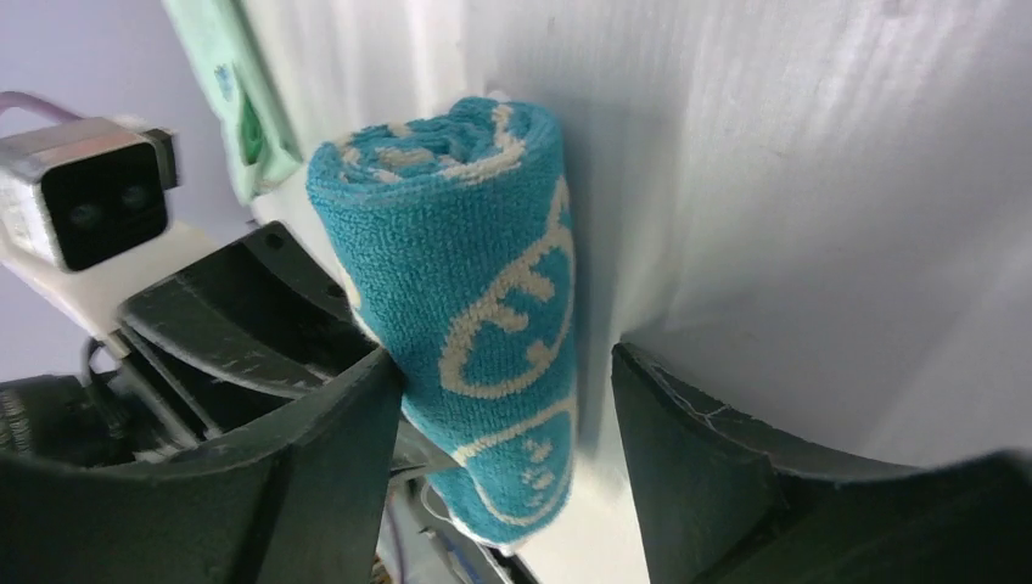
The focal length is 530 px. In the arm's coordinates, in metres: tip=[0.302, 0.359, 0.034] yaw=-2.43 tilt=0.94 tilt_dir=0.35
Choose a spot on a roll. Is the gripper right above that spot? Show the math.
Roll: at (475, 280)
Where the gripper would land: (581, 315)
Error right in the picture ≈ 0.009 m, ignoring height (the point only appears left of the landing spot because of the viewpoint)
Error up in the picture ≈ 0.035 m
Picture right, in the arm's axes = (cos(yaw), sin(yaw)) = (cos(-2.43), sin(-2.43)) = (-0.757, -0.653)
Picture up, in the arm's axes = (-sin(yaw), cos(yaw)) = (0.653, -0.757)
Move = error right × picture right + error up × picture up = 0.009 × (-0.757, -0.653) + 0.035 × (0.653, -0.757) = (0.016, -0.032) m
Goal = tip + move = (0.302, 0.359) + (0.016, -0.032) = (0.318, 0.327) m
Length of the move = √(0.016² + (-0.032)²) = 0.036 m
Lined up (within 0.02 m)? 0.036 ≥ 0.02, so no
